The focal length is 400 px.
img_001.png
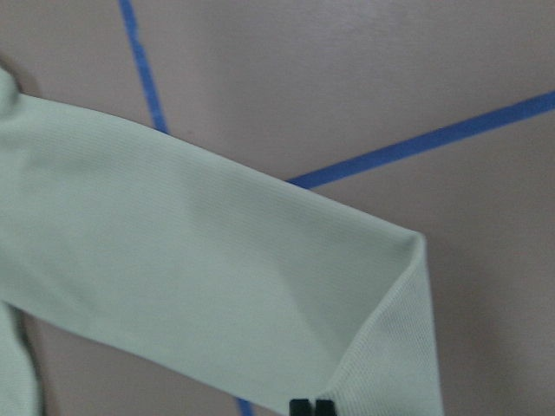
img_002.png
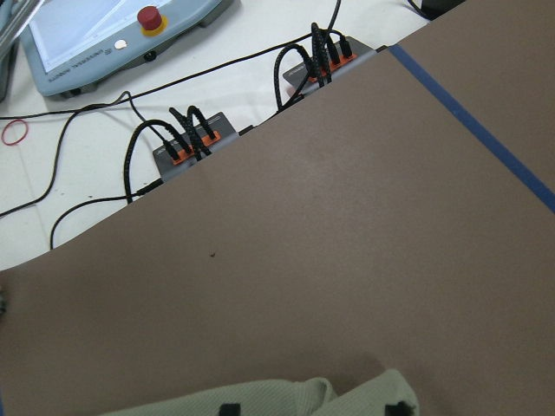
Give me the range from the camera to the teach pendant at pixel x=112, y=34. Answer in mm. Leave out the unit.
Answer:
534
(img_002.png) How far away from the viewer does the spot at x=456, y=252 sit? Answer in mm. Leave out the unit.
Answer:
264
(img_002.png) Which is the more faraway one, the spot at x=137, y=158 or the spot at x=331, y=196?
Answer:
spot at x=137, y=158
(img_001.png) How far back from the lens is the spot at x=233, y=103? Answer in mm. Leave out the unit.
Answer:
268
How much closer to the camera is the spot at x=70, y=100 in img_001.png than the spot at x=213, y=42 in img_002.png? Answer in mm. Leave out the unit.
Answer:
231
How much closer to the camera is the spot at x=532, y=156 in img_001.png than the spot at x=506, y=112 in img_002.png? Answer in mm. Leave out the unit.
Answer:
75
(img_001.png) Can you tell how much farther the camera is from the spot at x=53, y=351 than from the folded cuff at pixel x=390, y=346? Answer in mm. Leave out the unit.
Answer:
129
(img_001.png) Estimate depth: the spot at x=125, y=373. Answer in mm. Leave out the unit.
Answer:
295
